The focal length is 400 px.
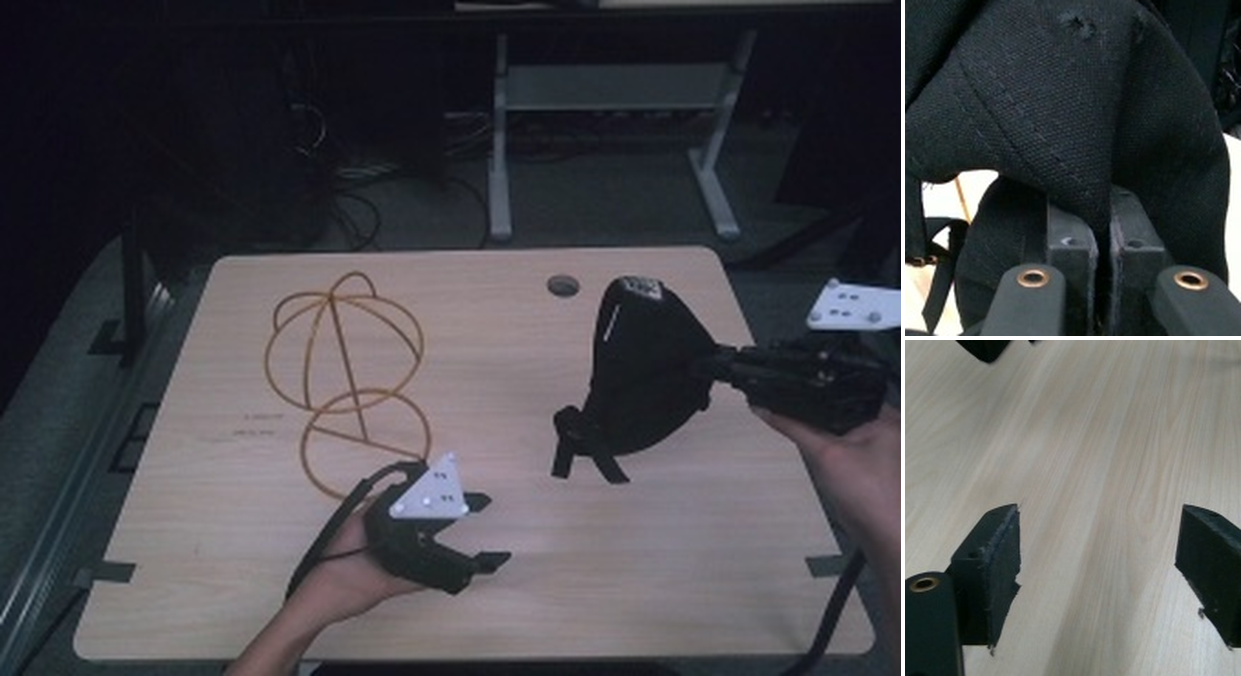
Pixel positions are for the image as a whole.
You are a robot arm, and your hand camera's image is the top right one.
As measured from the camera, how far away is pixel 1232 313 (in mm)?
61

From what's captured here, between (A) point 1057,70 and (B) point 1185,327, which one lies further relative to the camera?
(A) point 1057,70

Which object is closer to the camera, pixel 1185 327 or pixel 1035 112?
pixel 1185 327

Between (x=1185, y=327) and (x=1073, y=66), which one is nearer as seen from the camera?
(x=1185, y=327)

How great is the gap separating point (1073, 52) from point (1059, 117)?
0.014m

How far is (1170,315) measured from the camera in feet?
0.208

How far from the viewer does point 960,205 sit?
0.479 metres

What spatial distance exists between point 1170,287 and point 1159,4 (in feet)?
5.255

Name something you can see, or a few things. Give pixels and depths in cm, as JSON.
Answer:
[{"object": "cloth", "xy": [1055, 103], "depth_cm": 8.4}]

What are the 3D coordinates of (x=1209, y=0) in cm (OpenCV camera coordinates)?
(45.4, -56.0, 138.2)

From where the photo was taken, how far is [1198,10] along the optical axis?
1.420 metres

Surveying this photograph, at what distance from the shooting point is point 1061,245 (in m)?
0.075

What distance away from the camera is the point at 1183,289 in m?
0.067

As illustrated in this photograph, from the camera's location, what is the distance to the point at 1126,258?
0.074 metres

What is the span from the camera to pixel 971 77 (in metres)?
0.087

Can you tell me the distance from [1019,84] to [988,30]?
15 millimetres

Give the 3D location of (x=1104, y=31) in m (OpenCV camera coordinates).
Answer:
(0.007, -0.029, 0.087)
